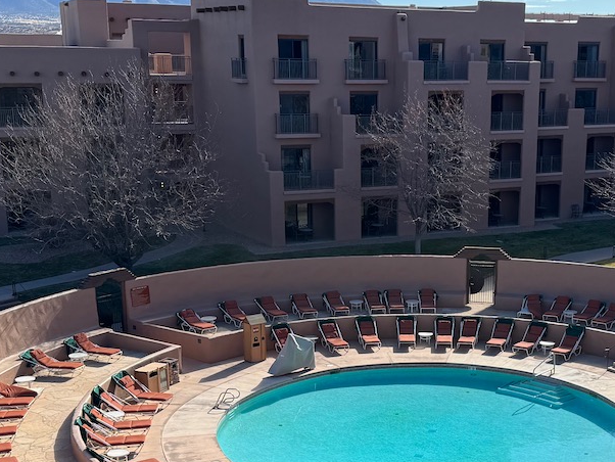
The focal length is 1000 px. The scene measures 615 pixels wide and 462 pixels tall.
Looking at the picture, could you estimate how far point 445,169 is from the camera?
43705mm

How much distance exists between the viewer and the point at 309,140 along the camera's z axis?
46.5 m

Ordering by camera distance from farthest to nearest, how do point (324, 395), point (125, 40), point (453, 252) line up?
point (125, 40)
point (453, 252)
point (324, 395)

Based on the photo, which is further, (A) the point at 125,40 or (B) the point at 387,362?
(A) the point at 125,40

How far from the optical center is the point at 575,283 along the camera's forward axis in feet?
114

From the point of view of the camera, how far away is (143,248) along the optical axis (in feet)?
130

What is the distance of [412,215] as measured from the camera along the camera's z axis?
45.2m

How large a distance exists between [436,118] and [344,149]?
440cm

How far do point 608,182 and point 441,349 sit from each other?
76.1 ft

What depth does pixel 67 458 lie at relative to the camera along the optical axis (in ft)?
79.2

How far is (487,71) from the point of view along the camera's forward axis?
47602mm

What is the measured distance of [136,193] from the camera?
1543 inches

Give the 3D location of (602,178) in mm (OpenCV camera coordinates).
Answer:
(15409, -2799, 51560)

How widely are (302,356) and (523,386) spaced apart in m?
6.72

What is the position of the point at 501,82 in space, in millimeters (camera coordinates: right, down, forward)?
(9302, -7103, 48134)

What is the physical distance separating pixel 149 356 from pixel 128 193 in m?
9.15

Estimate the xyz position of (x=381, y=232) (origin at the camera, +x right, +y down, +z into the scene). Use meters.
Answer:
(3.59, 0.08, 48.23)

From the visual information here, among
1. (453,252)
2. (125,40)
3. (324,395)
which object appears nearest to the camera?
(324,395)

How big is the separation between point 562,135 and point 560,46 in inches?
183

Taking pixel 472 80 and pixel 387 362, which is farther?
pixel 472 80

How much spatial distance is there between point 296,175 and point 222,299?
11794 mm

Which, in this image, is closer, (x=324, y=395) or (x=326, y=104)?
(x=324, y=395)

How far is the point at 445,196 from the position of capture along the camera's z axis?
46679mm
